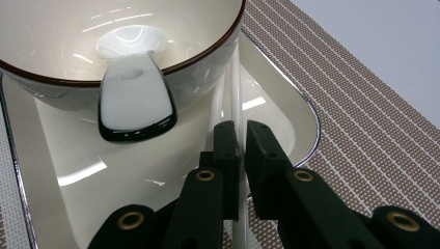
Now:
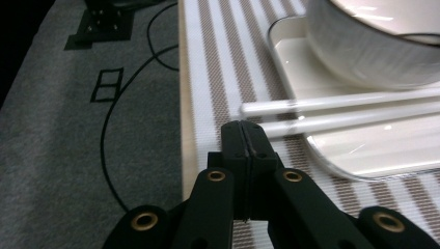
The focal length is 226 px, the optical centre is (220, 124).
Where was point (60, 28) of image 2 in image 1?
out of view
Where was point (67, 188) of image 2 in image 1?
out of view
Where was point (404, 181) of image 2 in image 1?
hidden
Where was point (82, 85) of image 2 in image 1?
out of view
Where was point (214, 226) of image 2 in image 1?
on the gripper
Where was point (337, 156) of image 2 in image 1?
hidden
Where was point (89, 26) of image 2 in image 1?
out of view
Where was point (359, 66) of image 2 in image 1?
[80, 115]
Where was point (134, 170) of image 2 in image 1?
hidden
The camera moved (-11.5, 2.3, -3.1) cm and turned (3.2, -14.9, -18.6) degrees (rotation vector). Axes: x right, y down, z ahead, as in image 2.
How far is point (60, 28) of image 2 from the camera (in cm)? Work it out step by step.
Same point in image 1: out of view, so can't triangulate
Estimated depth ≈ 130.3 cm
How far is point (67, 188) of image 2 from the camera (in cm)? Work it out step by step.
Same point in image 1: out of view, so can't triangulate
Estimated depth ≈ 82.1 cm
